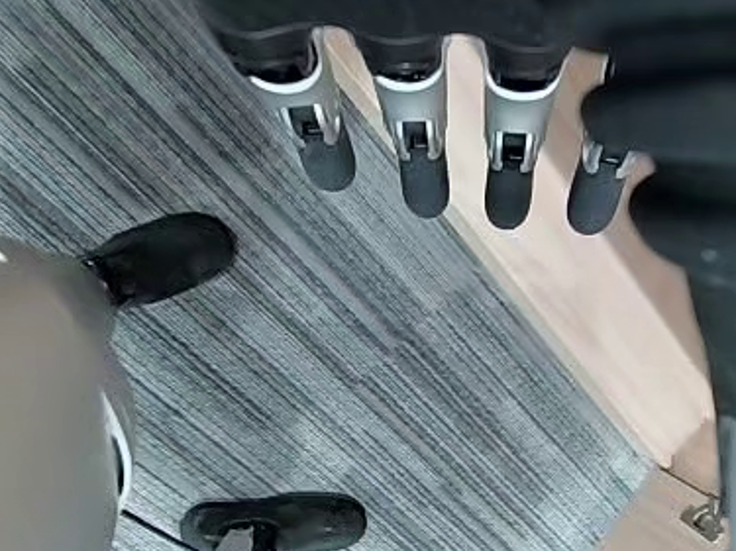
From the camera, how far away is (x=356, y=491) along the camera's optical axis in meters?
0.679

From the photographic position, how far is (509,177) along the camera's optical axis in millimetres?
178

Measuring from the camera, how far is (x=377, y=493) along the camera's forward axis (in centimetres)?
68.3

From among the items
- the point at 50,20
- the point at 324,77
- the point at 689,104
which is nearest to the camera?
the point at 689,104

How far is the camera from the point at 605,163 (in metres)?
0.146

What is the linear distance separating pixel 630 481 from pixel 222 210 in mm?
582

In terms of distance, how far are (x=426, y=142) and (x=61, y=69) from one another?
52.6 centimetres

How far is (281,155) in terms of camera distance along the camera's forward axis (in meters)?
0.641

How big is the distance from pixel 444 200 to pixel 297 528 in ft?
1.809

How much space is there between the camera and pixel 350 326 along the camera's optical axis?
664 mm

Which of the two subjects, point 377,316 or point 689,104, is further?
point 377,316

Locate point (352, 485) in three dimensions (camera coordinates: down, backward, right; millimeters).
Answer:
(234, -677, -20)

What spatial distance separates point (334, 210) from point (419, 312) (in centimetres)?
13.8

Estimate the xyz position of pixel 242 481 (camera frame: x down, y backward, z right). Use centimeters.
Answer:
(21.8, -65.8, -13.3)

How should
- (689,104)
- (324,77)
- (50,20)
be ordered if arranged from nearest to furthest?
(689,104)
(324,77)
(50,20)

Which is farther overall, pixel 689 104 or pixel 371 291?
pixel 371 291

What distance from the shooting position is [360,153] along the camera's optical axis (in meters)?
0.652

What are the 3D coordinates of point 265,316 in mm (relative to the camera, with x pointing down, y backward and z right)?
(43, -649, -102)

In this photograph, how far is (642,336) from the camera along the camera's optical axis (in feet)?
2.120

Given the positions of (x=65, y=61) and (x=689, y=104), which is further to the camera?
(x=65, y=61)

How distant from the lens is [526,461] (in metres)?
0.711

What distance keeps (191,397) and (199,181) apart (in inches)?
8.28

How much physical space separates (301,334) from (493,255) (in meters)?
0.215
